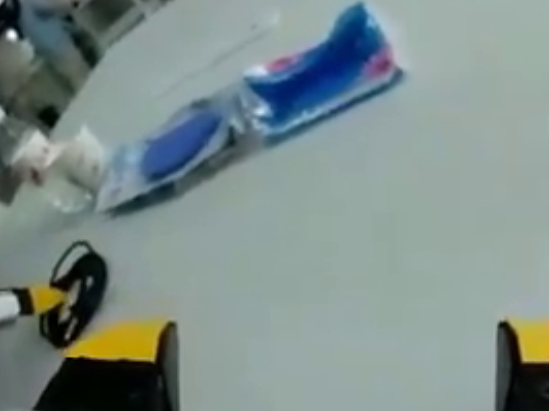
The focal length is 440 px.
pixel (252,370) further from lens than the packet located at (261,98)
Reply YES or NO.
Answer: NO
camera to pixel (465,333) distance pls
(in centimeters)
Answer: Approx. 17.5 cm
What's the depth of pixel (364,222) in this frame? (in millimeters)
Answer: Approx. 250 mm
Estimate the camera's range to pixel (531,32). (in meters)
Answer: Approx. 0.243 m
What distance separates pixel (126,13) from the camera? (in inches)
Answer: Approx. 111.6 in
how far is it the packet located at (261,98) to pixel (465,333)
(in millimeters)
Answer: Approx. 264 mm
